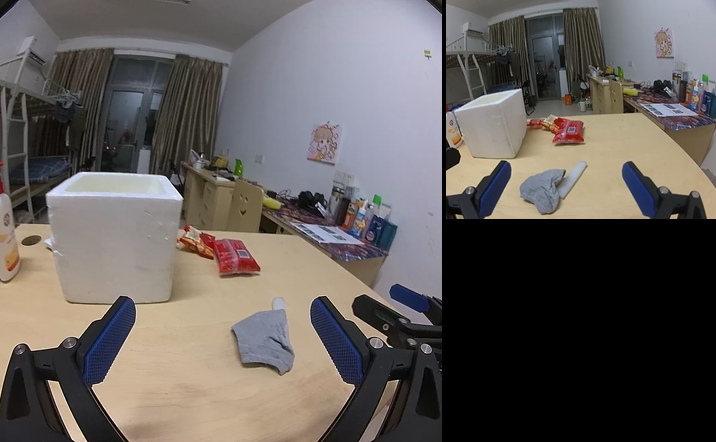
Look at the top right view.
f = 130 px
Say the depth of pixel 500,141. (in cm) approx. 28.7 cm
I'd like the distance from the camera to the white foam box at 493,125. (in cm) approx. 27.1 cm
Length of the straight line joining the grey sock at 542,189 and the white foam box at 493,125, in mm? approx. 195 mm
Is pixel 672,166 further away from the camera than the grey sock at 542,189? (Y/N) Y
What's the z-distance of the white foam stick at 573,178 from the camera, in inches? approx. 9.7 in
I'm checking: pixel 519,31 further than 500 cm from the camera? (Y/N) N
